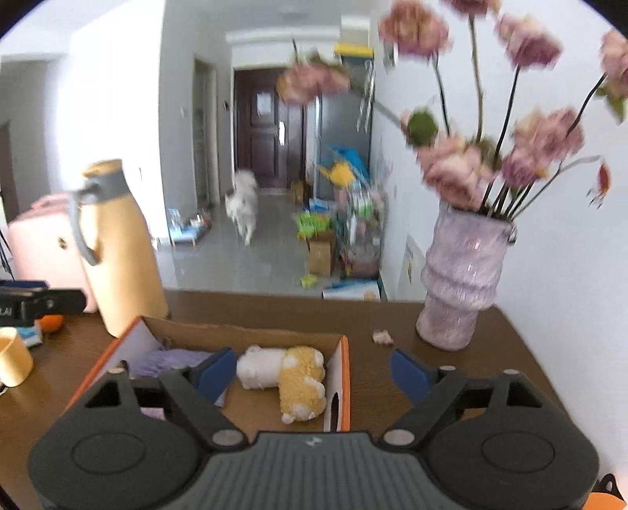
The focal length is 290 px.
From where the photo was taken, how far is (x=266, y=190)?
14.643ft

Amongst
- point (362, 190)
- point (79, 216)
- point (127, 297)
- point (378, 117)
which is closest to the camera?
point (79, 216)

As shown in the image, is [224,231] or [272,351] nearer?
[272,351]

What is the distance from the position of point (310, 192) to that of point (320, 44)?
2.397m

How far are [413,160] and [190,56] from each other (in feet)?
9.212

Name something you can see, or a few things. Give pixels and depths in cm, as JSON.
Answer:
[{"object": "vase", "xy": [461, 274], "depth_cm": 38.2}, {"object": "cardboard box", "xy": [243, 339], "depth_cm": 39.7}]

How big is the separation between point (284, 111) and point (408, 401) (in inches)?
176.25

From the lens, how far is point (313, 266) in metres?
2.126

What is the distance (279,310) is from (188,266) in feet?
6.796

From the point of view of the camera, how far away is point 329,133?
2.570m

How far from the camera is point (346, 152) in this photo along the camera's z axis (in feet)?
7.702

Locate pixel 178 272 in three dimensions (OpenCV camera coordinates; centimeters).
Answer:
(-113.6, -8.9, 224.4)

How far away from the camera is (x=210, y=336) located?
40.0 cm

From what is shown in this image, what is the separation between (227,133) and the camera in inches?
150.88

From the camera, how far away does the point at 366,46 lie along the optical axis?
244.8 cm

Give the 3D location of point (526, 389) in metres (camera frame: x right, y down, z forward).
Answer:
(0.065, 0.033, 0.068)

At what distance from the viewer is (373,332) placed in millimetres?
499

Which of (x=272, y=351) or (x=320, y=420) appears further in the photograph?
(x=272, y=351)
